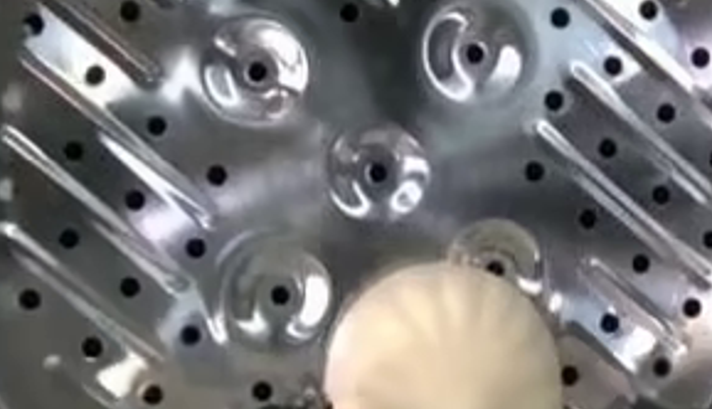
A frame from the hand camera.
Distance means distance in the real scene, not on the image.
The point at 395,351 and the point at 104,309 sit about 9.9 centimetres from each other.
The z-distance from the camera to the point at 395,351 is 24.1 centimetres.
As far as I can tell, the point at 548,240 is 27.5 centimetres from the camera.
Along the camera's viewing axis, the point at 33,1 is 27.0 centimetres out.
